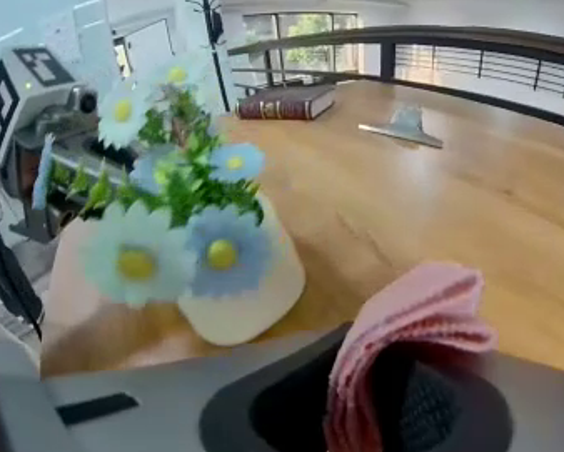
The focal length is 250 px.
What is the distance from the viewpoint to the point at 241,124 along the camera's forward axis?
24.06 inches

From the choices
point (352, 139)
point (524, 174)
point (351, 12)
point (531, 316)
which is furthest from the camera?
point (351, 12)

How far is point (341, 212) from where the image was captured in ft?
0.921

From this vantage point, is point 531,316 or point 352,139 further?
point 352,139

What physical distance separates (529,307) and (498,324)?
0.117ft

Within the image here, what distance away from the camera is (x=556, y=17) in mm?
1833

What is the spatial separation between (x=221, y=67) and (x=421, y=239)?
8.141 feet

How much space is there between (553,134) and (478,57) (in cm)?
553.4

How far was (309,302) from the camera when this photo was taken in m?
0.205

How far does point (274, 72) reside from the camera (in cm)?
184.4

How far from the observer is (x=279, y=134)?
19.97 inches

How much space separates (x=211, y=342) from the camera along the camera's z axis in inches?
7.76

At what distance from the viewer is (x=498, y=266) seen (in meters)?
0.171

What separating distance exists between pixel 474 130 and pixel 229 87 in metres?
2.377

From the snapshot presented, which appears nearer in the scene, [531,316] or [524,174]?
[531,316]

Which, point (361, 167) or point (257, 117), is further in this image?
point (257, 117)

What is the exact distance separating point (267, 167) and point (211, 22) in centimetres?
225.5

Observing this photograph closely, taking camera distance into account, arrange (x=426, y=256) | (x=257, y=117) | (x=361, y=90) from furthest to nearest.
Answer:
(x=361, y=90), (x=257, y=117), (x=426, y=256)

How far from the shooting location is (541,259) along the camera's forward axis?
15.6cm

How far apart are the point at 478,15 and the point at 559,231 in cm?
609.8

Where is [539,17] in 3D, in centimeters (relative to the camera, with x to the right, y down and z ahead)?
(439.1, -393.0, 208.1)

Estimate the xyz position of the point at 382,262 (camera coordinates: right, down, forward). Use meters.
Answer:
(0.089, 0.035, 0.214)

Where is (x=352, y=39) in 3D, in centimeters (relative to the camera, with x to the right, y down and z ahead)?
(26.8, -84.4, 93.6)
